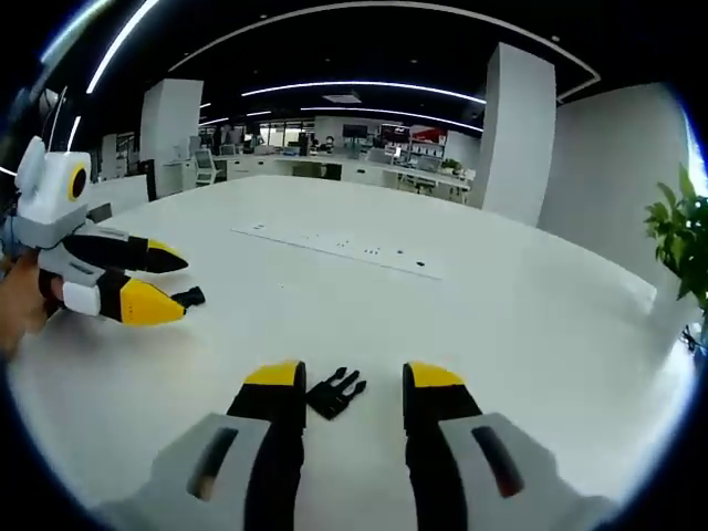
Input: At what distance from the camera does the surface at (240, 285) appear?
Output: Estimated at 7.6 in.
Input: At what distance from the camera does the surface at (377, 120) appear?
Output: Estimated at 177.4 in.
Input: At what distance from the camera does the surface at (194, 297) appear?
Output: Estimated at 6.2 in.
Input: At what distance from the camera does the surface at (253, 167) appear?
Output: Estimated at 97.8 in.
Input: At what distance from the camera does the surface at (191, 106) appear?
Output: Estimated at 114.3 in.
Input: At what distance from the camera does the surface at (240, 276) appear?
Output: Estimated at 8.2 in.
